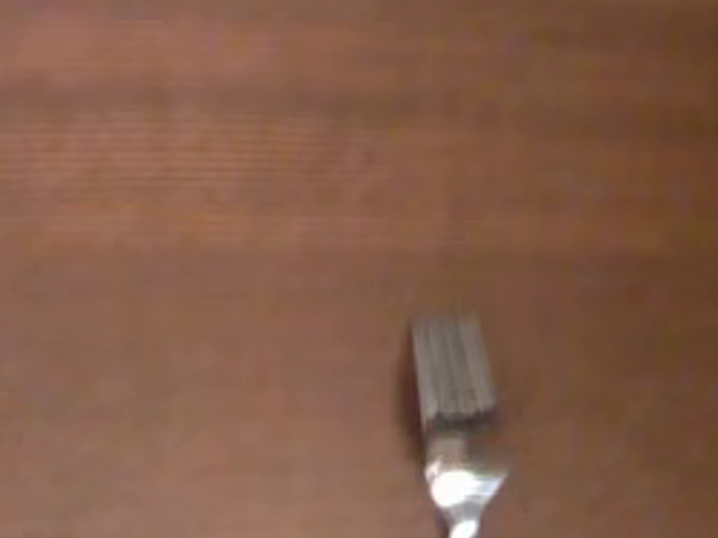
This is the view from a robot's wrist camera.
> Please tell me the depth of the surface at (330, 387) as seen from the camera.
302mm
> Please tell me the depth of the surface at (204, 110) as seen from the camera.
305mm
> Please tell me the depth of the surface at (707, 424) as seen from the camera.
341mm
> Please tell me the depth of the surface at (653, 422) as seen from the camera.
335mm
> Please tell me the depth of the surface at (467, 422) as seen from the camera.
301mm
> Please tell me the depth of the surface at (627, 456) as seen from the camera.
330mm
